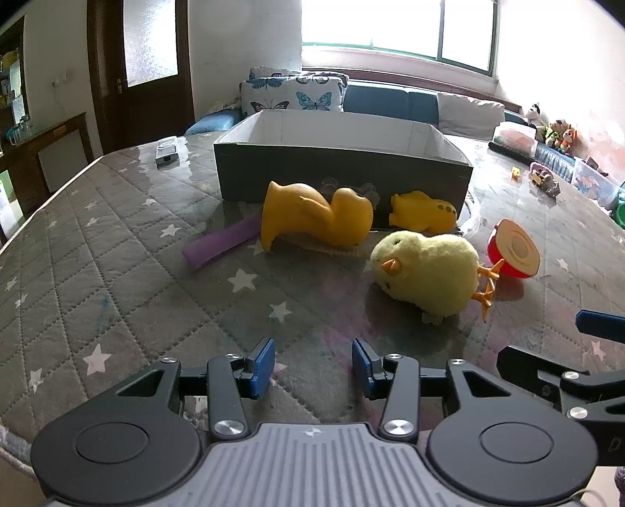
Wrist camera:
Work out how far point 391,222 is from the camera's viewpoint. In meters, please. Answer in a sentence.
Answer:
The range from the camera to point 391,222 is 0.285 m.
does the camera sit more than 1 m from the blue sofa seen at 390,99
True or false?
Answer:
true
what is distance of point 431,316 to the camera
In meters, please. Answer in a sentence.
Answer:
The distance from the camera to point 431,316 is 0.189 m.
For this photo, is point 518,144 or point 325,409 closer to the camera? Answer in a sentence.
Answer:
Between point 518,144 and point 325,409, the one closer to the camera is point 325,409.
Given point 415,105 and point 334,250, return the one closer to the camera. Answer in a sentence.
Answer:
Comparing point 415,105 and point 334,250, the smaller distance from the camera belongs to point 334,250.
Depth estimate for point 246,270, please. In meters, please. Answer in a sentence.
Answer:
From where the picture was taken, point 246,270 is about 0.233 m away.
